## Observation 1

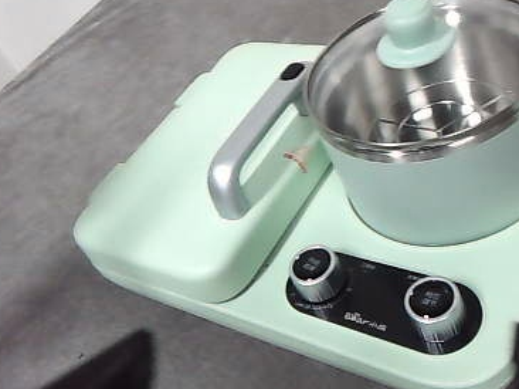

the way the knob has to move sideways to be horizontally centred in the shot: left.
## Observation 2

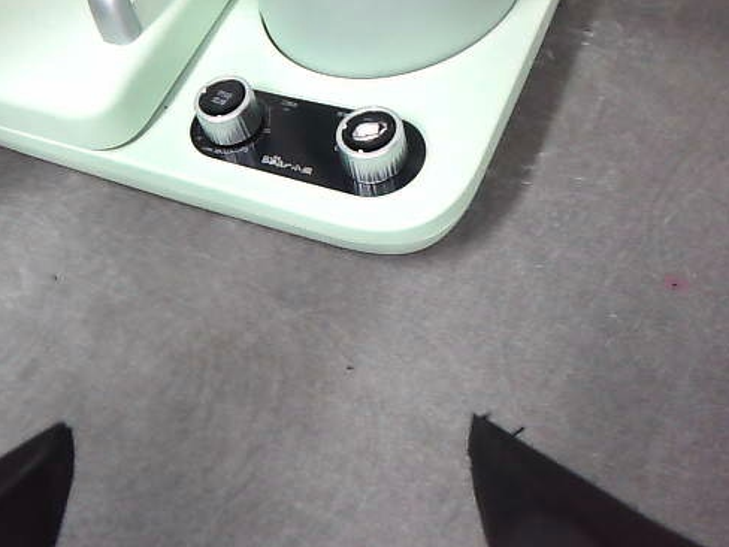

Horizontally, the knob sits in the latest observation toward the left.
